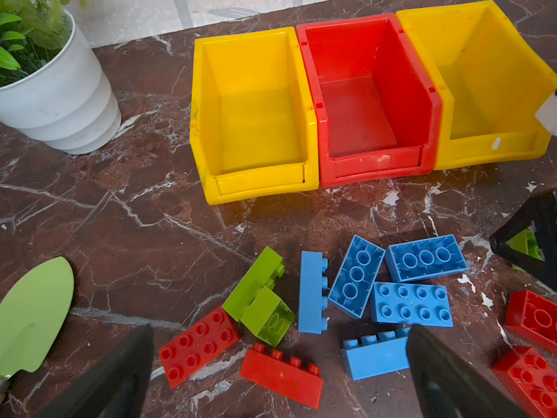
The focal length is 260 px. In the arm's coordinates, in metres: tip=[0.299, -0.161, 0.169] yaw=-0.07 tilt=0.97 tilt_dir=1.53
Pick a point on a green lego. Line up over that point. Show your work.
Green lego: at (266, 269)
Spot straight below the gripper: (283, 345)
Gap right in the picture ≈ -0.015 m
Gap up in the picture ≈ 0.057 m
Picture right, in the arm's axes = (cos(yaw), sin(yaw)) = (cos(-0.07), sin(-0.07)) = (0.998, -0.070)
Picture up, in the arm's axes = (-sin(yaw), cos(yaw)) = (0.070, 0.998)
Move = gap right × picture right + gap up × picture up = -0.015 × (0.998, -0.070) + 0.057 × (0.070, 0.998) = (-0.011, 0.058) m
Target = tip + move = (0.299, -0.161) + (-0.011, 0.058) = (0.288, -0.103) m
Distance to move = √((-0.011)² + 0.058²) = 0.059 m
Lined up already (within 0.02 m)? 0.059 ≥ 0.02, so no
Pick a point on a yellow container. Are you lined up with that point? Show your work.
Yellow container: at (253, 136)
Spot straight below the gripper: (283, 345)
Gap right in the picture ≈ -0.036 m
Gap up in the picture ≈ 0.224 m
Picture right, in the arm's axes = (cos(yaw), sin(yaw)) = (cos(-0.07), sin(-0.07)) = (0.998, -0.070)
Picture up, in the arm's axes = (-sin(yaw), cos(yaw)) = (0.070, 0.998)
Move = gap right × picture right + gap up × picture up = -0.036 × (0.998, -0.070) + 0.224 × (0.070, 0.998) = (-0.020, 0.226) m
Target = tip + move = (0.299, -0.161) + (-0.020, 0.226) = (0.279, 0.065) m
Distance to move = √((-0.020)² + 0.226²) = 0.227 m
Lined up (within 0.02 m)? 0.227 ≥ 0.02, so no
